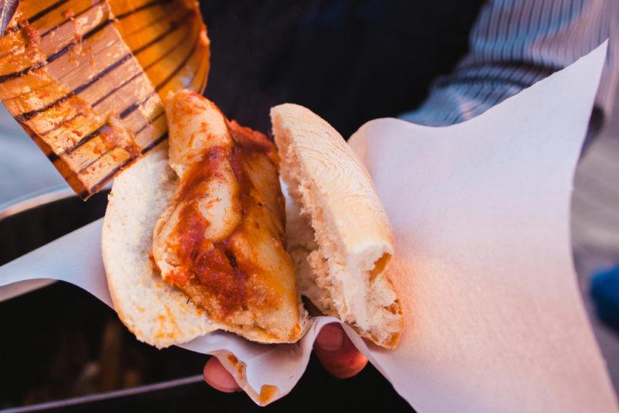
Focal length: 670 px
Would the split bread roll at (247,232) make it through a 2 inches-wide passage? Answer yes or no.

no

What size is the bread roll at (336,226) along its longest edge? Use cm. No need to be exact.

roughly 12 centimetres

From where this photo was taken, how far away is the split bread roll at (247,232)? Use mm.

roughly 302 millimetres

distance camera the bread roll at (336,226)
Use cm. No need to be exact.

roughly 28 centimetres

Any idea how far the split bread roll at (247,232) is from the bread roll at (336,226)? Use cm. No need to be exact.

roughly 4 centimetres

